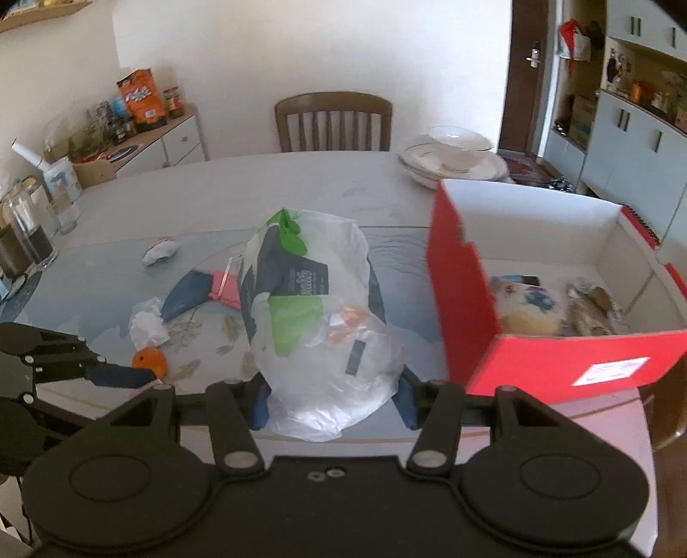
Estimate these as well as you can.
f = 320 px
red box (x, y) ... 464,301
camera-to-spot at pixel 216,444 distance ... 6.1 cm
